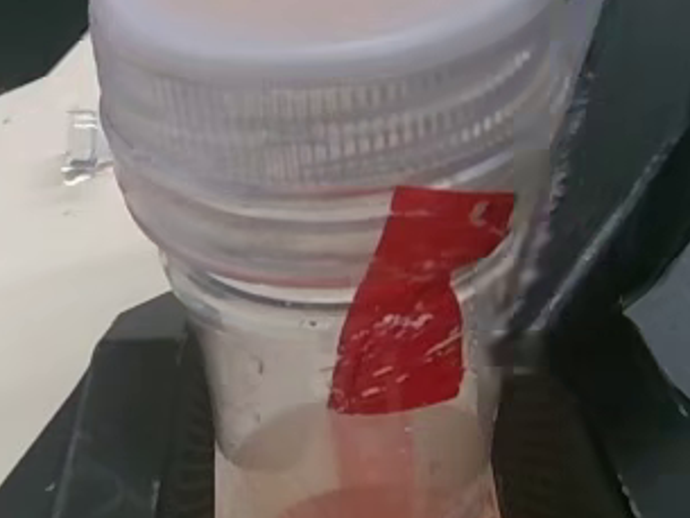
Where along the depth axis is point <365, 150>, counting from the camera? I need it in mm.
60 mm.
Distance between point <365, 150> and point <406, 222> please
I need it in mm.
6 mm.
depth from camera for point <274, 10>
I need it in mm.
63 mm.
Please tell me the depth of point <200, 73> as seen from the camera. I need it in mm.
60 mm.
the camera and point <193, 80> less than 100 mm apart? Yes or no?
Yes.
Point <535, 173> — depth? I need it in mm.
69 mm.
Find the distance between point <406, 222> and the camera. I need it in mm.
64 mm.
